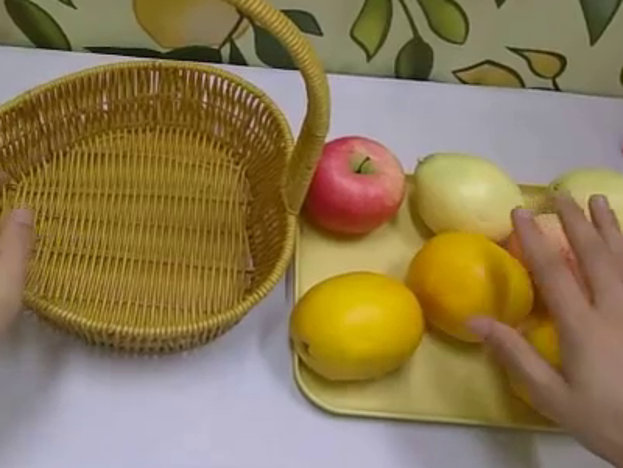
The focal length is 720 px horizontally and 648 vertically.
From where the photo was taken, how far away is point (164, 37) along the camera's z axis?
646 mm

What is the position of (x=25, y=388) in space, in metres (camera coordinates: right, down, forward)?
(-0.192, 0.114, 0.483)

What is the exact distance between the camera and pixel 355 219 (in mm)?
557

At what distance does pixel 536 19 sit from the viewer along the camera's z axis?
0.636 metres

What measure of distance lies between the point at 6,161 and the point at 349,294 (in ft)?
0.949

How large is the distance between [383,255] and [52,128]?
28.7 cm

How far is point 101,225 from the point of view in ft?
1.823

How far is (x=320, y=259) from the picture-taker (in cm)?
57.9

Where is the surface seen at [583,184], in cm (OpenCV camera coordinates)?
(20.4, -4.3, 57.1)

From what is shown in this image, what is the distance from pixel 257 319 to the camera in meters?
0.541

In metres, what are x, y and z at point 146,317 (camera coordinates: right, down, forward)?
(-0.117, 0.065, 0.513)

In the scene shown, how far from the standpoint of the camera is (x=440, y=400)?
0.535 meters

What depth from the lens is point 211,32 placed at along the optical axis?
649 millimetres

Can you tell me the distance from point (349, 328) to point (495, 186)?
178mm

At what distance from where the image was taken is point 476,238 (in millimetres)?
525
